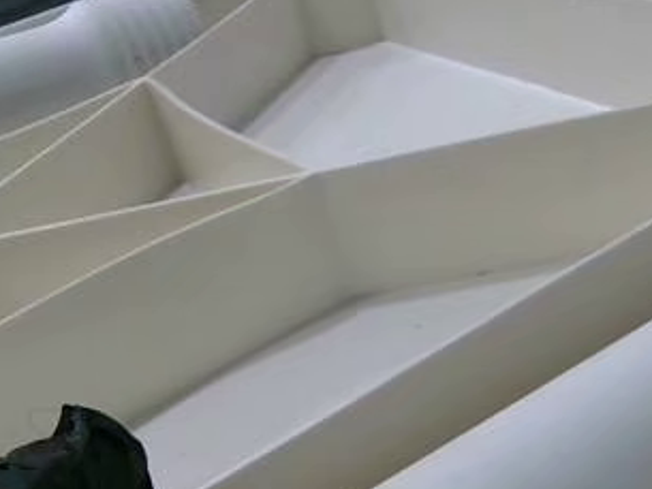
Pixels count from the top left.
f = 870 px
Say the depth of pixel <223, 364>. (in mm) 186 mm.
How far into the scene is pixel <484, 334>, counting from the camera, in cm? 12.6 cm.
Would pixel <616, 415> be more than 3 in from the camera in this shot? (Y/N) Y.
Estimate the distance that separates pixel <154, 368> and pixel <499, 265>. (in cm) 7.6 cm.
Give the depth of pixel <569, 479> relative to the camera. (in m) 0.101 m.
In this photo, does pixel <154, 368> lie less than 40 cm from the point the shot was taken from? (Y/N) Y.
